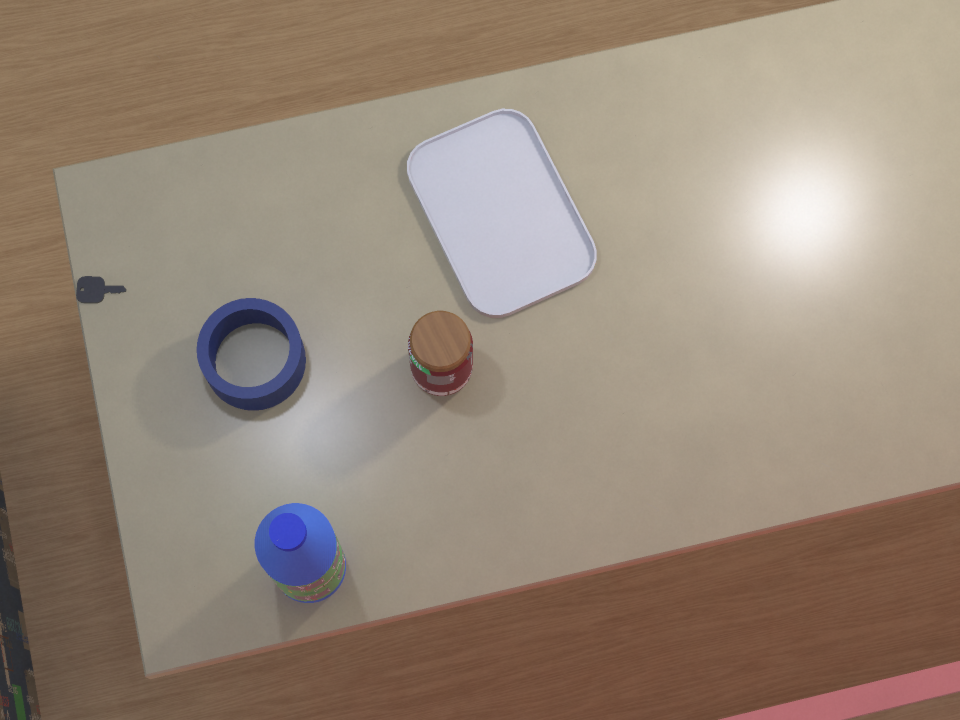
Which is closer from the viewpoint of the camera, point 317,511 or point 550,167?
point 317,511

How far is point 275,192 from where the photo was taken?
166.5 centimetres

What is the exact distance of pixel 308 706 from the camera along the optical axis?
219.8 cm

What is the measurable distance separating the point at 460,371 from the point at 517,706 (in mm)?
797

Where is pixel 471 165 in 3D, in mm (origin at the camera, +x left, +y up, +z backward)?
(8, 193, -1670)

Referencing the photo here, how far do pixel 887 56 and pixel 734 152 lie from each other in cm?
19.1

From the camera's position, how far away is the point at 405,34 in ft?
8.037

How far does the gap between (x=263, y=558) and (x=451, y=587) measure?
0.219 m

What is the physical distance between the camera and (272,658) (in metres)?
2.213

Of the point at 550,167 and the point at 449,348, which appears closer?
the point at 449,348

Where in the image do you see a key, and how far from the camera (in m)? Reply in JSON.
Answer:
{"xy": [95, 289], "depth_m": 1.634}

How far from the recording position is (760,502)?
1587 millimetres

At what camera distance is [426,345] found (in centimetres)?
152.1

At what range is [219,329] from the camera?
1593 millimetres

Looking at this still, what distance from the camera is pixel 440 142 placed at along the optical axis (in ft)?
5.501

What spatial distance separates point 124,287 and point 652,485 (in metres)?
0.545

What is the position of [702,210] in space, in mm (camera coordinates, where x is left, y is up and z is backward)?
(-220, 148, -1663)
